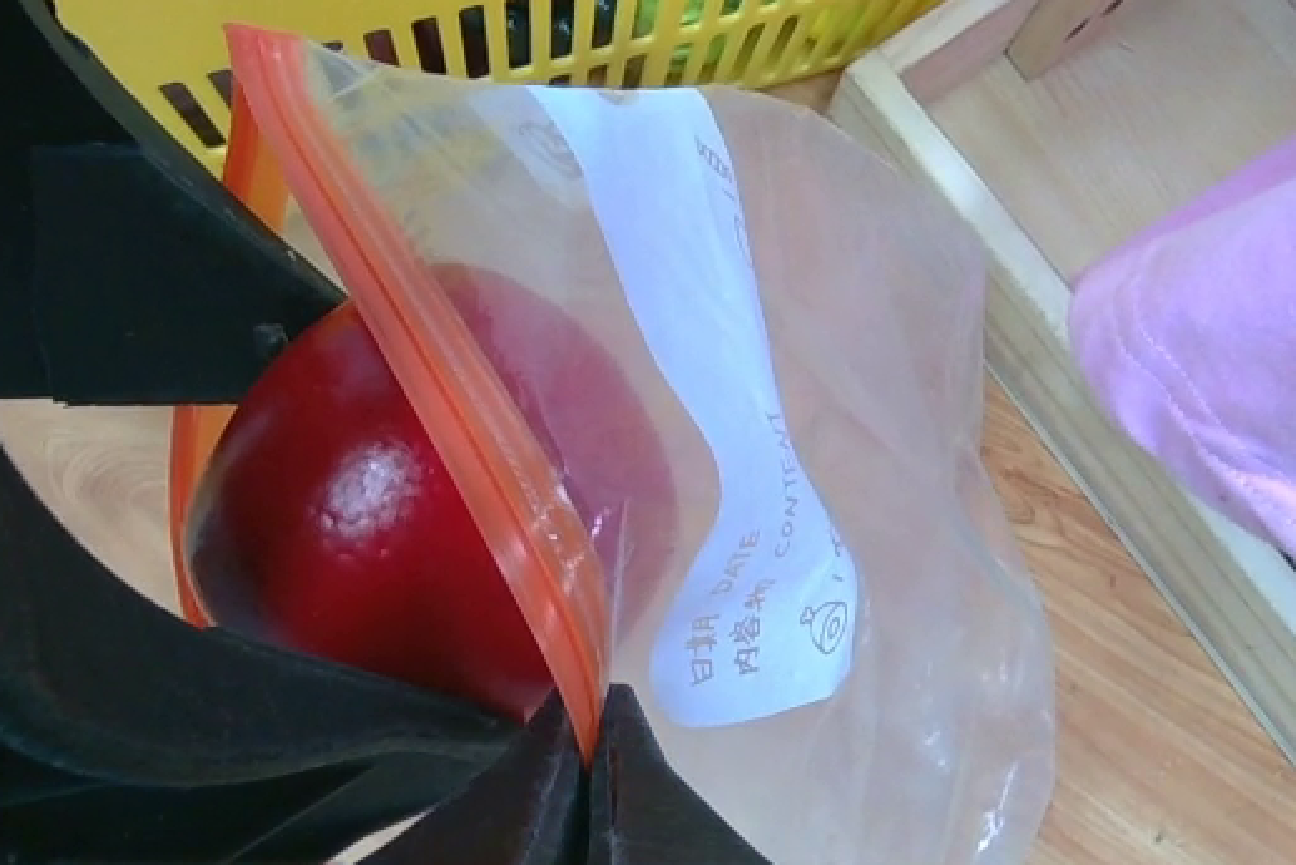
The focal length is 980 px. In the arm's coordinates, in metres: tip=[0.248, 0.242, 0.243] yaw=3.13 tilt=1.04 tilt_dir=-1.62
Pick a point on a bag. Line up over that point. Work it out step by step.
Bag: at (813, 605)
Going straight down, the gripper lands at: (577, 734)
Gap right in the image ≈ 0.039 m
Gap up in the image ≈ 0.019 m
Image right, in the arm's axes = (cos(yaw), sin(yaw)) = (cos(3.13), sin(3.13)) = (-1.000, 0.012)
Image up, in the arm's axes = (-sin(yaw), cos(yaw)) = (-0.012, -1.000)
Move = gap right * image right + gap up * image up = 0.039 * (-1.000, 0.012) + 0.019 * (-0.012, -1.000) = (-0.039, -0.019) m
New position = tip + move = (0.248, 0.242) + (-0.039, -0.019) = (0.209, 0.223) m
Length of the move = sqrt((-0.039)^2 + (-0.019)^2) = 0.043 m
Lined up before moving (within 0.02 m)? 0.043 >= 0.02, so no
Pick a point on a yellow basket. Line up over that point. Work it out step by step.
Yellow basket: at (758, 36)
Going straight down, the gripper lands at: (577, 734)
Gap right in the image ≈ 0.064 m
Gap up in the image ≈ 0.261 m
Image right, in the arm's axes = (cos(yaw), sin(yaw)) = (cos(3.13), sin(3.13)) = (-1.000, 0.012)
Image up, in the arm's axes = (-sin(yaw), cos(yaw)) = (-0.012, -1.000)
Move = gap right * image right + gap up * image up = 0.064 * (-1.000, 0.012) + 0.261 * (-0.012, -1.000) = (-0.067, -0.260) m
New position = tip + move = (0.248, 0.242) + (-0.067, -0.260) = (0.181, -0.018) m
Length of the move = sqrt((-0.067)^2 + (-0.260)^2) = 0.268 m
Lined up before moving (within 0.02 m)? 0.268 >= 0.02, so no
